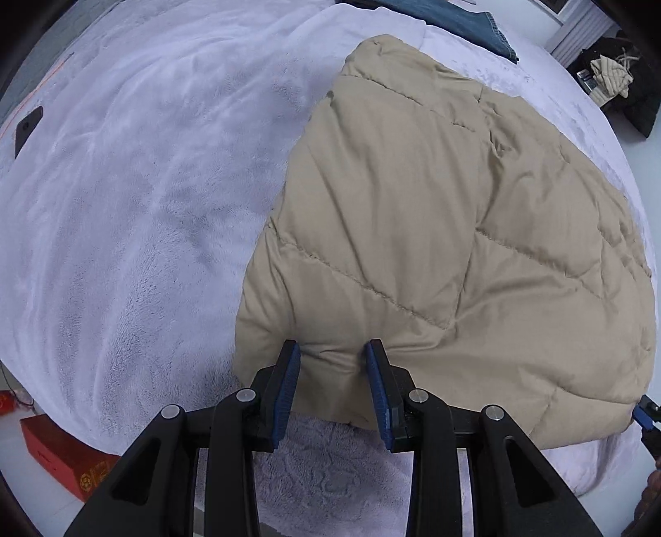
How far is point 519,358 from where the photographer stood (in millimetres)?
105

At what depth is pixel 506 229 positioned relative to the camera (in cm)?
11.5

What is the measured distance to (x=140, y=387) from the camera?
0.109 metres

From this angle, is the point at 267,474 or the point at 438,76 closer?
the point at 267,474

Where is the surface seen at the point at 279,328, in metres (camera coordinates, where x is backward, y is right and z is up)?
(-0.116, -0.025, -0.021)

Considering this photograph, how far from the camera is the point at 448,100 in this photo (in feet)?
0.418

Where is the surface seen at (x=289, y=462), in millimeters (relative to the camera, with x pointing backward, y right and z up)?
(-115, -24, -100)

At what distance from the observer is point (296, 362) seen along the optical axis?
10.5 cm

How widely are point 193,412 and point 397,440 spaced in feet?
0.219

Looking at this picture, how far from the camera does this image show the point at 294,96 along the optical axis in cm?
17.4

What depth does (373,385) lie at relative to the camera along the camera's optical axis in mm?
90

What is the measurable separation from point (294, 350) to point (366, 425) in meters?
0.061

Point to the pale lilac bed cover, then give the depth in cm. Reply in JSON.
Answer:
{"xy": [124, 207], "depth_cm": 13.1}

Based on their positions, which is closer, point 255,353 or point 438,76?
point 255,353

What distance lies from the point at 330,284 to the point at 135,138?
0.208m

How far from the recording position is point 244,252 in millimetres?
150

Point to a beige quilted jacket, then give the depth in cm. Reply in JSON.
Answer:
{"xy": [434, 215], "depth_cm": 11.5}

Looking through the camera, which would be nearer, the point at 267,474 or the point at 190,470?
the point at 190,470

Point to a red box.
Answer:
(62, 459)

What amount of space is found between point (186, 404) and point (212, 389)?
2.0cm
